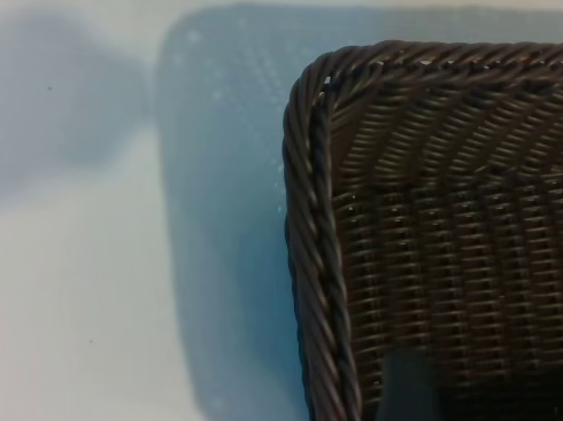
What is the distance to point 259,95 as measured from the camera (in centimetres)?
30.1

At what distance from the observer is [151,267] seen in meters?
0.282

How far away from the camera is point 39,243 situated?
0.272 metres

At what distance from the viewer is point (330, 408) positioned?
22.0cm

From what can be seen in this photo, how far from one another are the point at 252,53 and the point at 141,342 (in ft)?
0.492

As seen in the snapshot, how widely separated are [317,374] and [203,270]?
0.290ft

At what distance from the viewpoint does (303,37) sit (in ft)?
1.008

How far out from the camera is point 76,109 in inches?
11.04

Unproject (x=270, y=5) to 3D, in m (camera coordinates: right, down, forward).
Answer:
(-0.006, -0.106, 0.305)

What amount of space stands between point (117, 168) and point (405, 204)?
0.140 metres

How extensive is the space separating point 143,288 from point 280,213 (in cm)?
7.4

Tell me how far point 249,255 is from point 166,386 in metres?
0.070

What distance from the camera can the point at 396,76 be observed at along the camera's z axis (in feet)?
0.742

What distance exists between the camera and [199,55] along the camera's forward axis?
0.295m

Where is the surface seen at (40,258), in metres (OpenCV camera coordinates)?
(-0.106, 0.021, 0.272)

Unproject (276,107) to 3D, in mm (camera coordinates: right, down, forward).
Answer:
(-3, -53, 302)

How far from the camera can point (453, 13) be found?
0.326 metres

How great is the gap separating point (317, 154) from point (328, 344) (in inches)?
2.77
